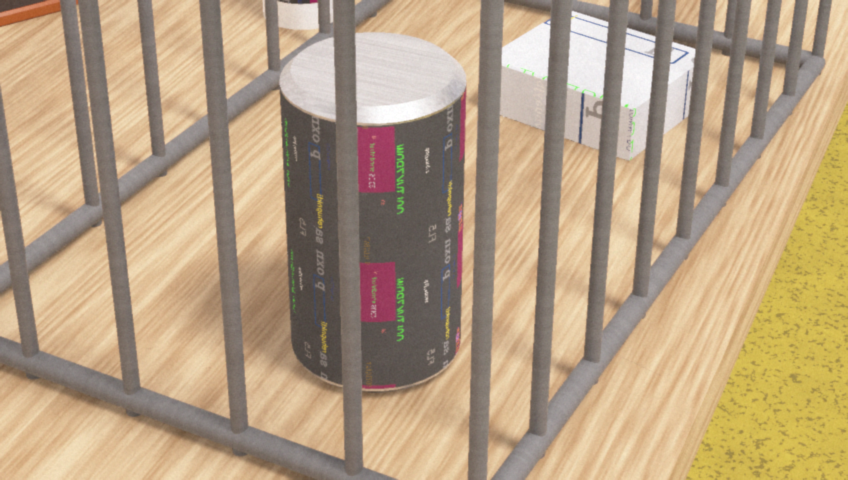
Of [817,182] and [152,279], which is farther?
[817,182]

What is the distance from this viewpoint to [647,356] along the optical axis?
0.637m

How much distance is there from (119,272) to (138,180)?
6.58 inches

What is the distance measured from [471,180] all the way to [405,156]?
7.59 inches

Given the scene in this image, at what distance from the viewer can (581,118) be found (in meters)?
0.771

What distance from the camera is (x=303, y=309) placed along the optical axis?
60.7 centimetres

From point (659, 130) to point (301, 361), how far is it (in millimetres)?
161

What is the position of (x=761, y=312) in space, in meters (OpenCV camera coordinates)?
(0.425, 0.091, 2.058)

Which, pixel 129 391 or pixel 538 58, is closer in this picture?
pixel 129 391

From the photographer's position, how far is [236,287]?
547 mm

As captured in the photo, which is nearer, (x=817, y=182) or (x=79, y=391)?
(x=79, y=391)

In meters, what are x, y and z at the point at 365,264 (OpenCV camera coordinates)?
(-0.021, 0.009, 0.580)

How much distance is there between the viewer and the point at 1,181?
22.63 inches

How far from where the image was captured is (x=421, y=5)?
91.0 centimetres

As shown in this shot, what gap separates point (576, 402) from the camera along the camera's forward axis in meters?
0.600

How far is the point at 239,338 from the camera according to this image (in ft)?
1.832

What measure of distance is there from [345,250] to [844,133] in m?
2.054
